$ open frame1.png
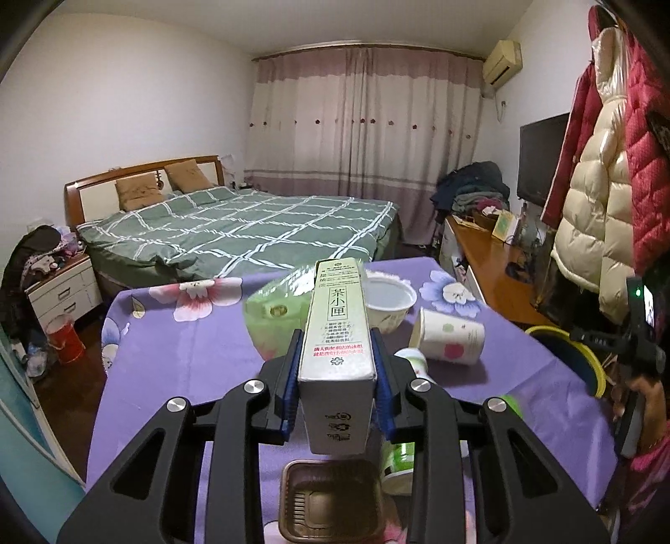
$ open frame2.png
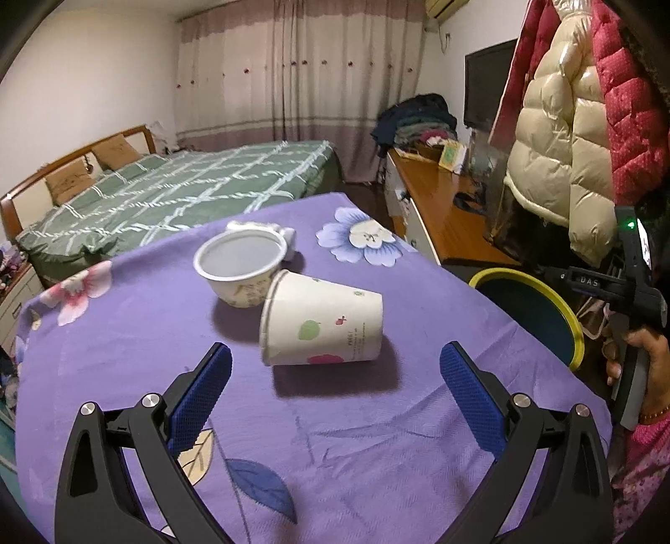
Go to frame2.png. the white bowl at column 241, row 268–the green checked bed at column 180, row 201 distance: 101.1 centimetres.
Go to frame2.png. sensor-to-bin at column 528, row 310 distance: 39.1 centimetres.
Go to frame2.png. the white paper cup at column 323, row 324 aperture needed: 8.8 centimetres.
